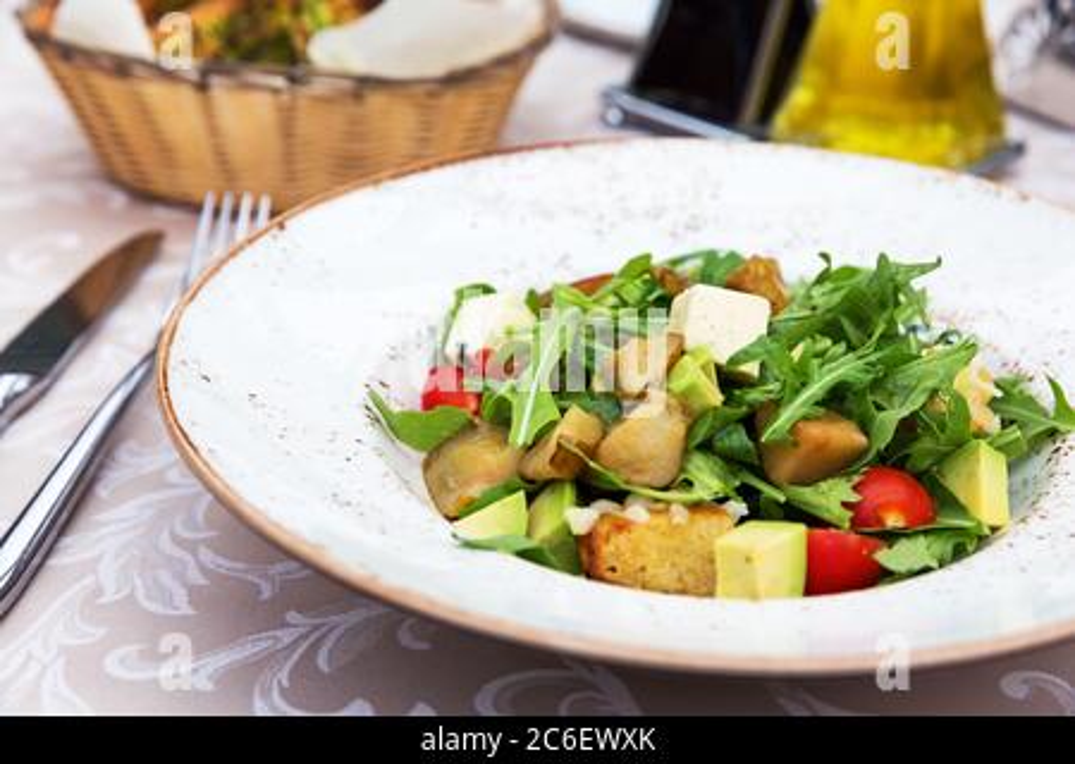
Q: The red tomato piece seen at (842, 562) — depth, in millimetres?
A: 502 millimetres.
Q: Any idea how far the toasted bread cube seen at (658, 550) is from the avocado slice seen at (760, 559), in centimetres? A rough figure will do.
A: 3 centimetres.
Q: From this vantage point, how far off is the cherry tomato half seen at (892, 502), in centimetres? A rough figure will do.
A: 52 centimetres.
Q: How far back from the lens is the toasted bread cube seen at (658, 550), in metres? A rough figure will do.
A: 0.50 metres.
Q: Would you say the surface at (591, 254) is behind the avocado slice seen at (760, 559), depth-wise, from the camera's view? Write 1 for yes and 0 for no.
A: 1
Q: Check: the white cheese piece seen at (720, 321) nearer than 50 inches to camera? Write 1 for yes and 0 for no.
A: 1
